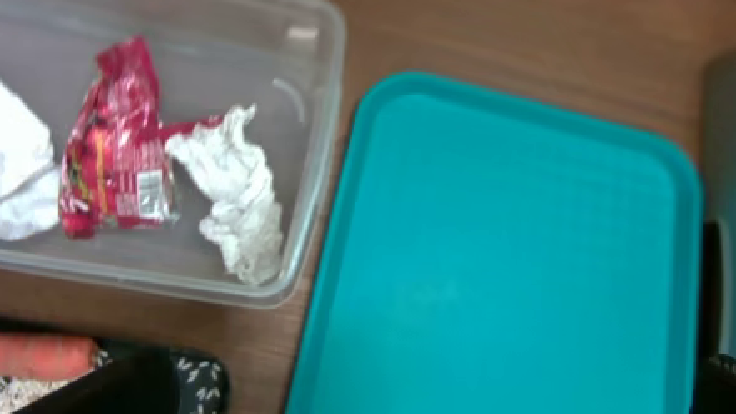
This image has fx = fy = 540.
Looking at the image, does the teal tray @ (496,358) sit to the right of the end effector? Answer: yes
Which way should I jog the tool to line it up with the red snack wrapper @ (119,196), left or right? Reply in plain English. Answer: From the hand's current position, the red snack wrapper @ (119,196) is to the left.
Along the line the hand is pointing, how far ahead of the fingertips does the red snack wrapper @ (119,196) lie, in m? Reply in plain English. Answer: The forward offset of the red snack wrapper @ (119,196) from the gripper's fingertips along the tool axis is 0.246 m.
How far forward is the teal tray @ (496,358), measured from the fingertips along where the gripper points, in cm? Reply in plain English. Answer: The fingertips would draw level with the teal tray @ (496,358) after a forward move of 23.9 cm.
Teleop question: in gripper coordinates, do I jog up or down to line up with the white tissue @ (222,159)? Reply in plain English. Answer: To aim directly at the white tissue @ (222,159), the end effector must shift, in its own frame, down.
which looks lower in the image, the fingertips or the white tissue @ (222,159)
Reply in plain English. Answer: The fingertips are lower in the image.
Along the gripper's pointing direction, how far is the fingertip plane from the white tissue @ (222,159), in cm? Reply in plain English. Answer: Ignoring sideways offset, the white tissue @ (222,159) is ahead of the fingertips along the tool axis by 27.5 cm.
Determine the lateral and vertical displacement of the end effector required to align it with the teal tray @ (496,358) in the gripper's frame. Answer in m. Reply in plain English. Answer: The alignment correction needed for the teal tray @ (496,358) in the end effector's frame is 0.045 m to the right and 0.226 m down.
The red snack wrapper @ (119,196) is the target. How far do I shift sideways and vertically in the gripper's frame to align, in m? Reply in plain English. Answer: Aligning the claw with the red snack wrapper @ (119,196) in gripper coordinates takes 0.211 m to the left and 0.093 m down.
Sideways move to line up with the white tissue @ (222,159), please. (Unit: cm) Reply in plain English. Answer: The horizontal offset in the image from the tool tip to the white tissue @ (222,159) is 14.9 cm to the left.
